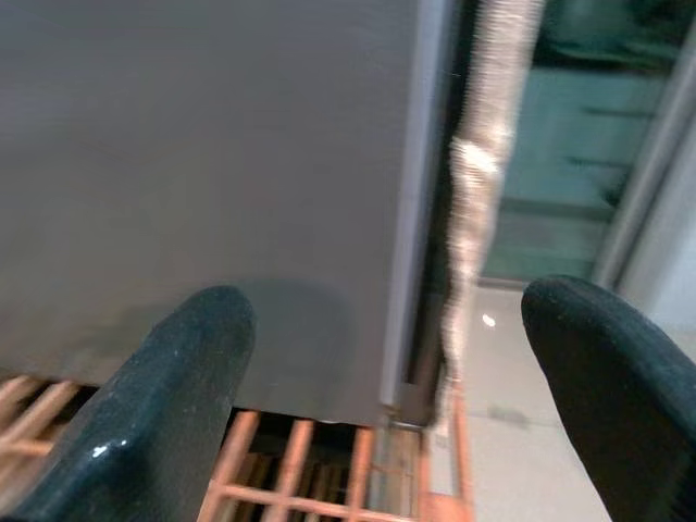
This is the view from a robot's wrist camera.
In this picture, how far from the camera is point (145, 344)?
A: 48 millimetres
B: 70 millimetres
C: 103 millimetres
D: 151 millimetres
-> B
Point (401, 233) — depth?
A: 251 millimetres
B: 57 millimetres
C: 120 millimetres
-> A
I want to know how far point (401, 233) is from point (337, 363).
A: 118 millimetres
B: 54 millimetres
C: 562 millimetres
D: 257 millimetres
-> A
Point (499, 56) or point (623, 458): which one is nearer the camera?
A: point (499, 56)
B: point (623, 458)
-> B
